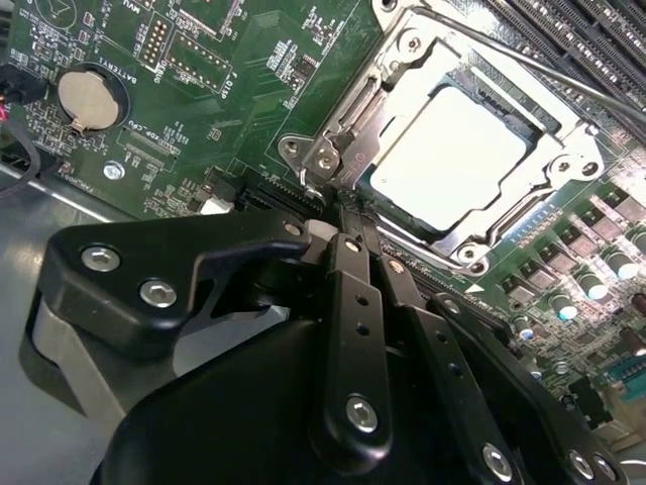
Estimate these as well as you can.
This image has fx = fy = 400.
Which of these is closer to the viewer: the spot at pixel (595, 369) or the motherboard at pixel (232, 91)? That's the motherboard at pixel (232, 91).
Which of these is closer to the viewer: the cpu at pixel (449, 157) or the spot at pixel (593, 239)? That's the cpu at pixel (449, 157).
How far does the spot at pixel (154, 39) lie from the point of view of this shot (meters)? Looks like 0.128 m.
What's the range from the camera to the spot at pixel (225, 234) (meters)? Looks like 0.094 m.
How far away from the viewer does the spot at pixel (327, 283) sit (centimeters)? It's 9.8 cm away.
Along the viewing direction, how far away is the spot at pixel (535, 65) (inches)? Roughly 4.9 in from the viewpoint.
